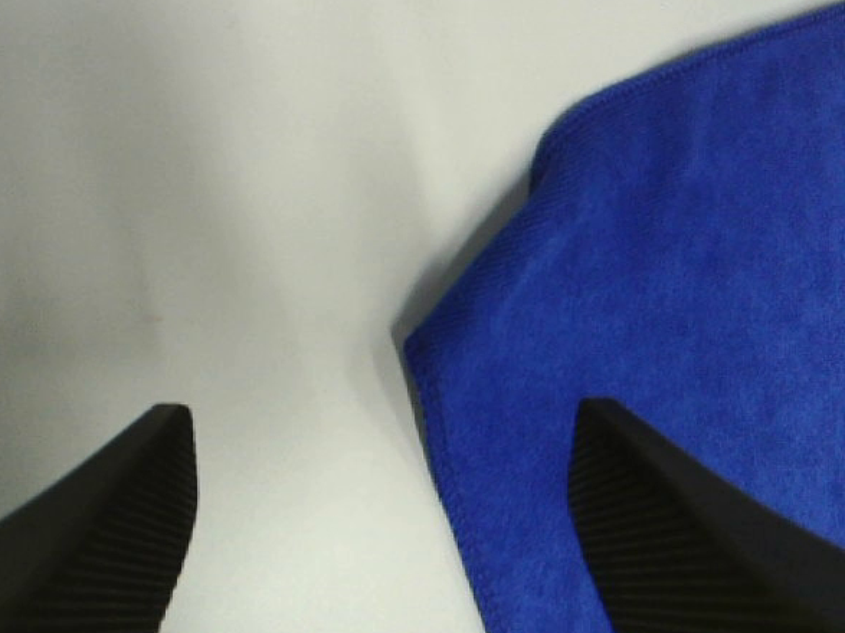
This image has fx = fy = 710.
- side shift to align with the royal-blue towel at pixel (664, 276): right: 8.4 cm
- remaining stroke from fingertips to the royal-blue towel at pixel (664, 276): 9.2 cm
